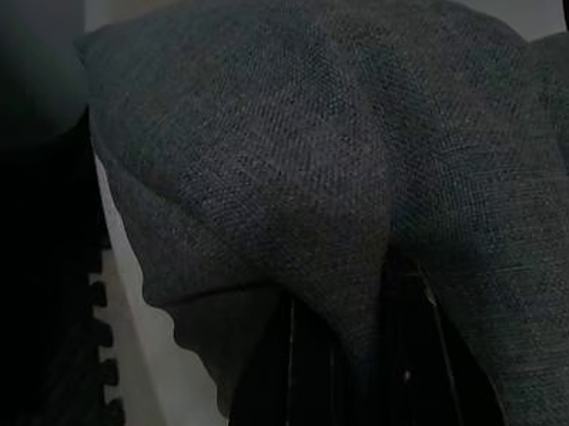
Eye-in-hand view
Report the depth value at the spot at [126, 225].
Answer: about 11.3 centimetres
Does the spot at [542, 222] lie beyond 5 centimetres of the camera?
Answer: yep
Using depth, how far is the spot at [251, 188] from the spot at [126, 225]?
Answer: about 3.7 centimetres
